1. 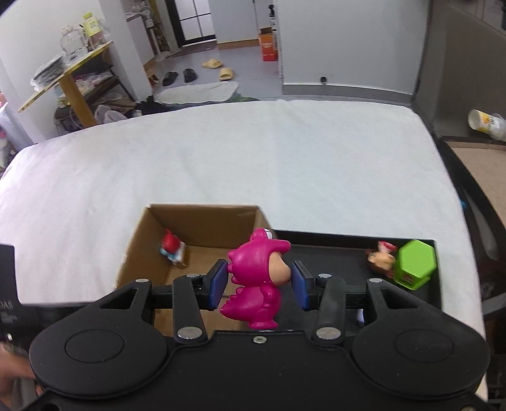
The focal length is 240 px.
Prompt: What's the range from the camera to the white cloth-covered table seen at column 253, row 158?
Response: 44.0 cm from the camera.

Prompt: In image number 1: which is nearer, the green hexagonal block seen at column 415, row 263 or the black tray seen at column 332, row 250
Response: The nearer one is the green hexagonal block.

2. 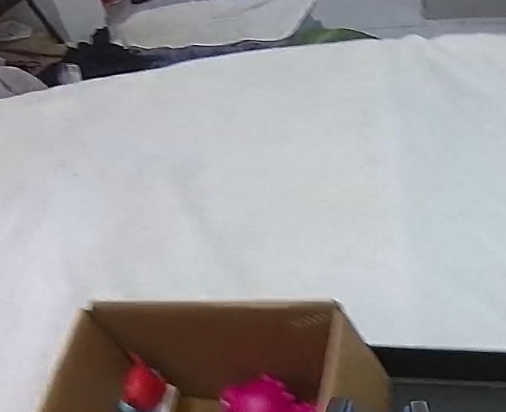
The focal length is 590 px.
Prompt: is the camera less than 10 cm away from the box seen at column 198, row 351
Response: no

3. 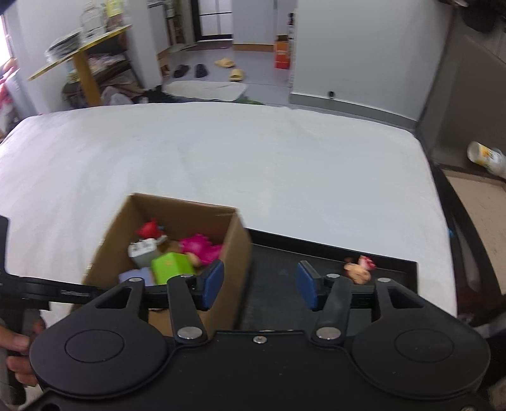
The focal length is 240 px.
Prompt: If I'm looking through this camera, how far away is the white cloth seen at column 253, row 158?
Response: I'd estimate 44.5 cm.

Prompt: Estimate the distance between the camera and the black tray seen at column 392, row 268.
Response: That's 29.3 cm.

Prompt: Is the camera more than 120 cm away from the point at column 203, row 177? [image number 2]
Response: no

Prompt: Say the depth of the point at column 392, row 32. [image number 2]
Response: 146.5 cm from the camera.

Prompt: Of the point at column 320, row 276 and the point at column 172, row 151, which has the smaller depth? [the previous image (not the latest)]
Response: The point at column 320, row 276 is in front.

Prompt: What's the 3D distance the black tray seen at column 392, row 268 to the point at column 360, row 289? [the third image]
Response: 26.0 cm or so.

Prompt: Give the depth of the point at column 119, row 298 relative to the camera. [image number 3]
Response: I'd say 7.5 cm.

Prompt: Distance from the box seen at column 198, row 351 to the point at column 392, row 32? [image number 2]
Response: Approximately 133.0 cm.

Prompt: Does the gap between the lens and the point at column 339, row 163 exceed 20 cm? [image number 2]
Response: yes

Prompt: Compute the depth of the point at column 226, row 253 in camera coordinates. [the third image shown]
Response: It's 21.4 cm away.

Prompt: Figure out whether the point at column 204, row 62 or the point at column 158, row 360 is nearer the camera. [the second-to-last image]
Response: The point at column 158, row 360.

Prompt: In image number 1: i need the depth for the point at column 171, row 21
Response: Around 214.6 cm.

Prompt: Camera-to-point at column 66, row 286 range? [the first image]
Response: 32.0 cm, roughly.

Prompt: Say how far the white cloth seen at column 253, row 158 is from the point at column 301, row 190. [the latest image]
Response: 11.8 cm or so.

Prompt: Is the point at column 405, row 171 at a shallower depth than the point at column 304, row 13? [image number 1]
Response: yes

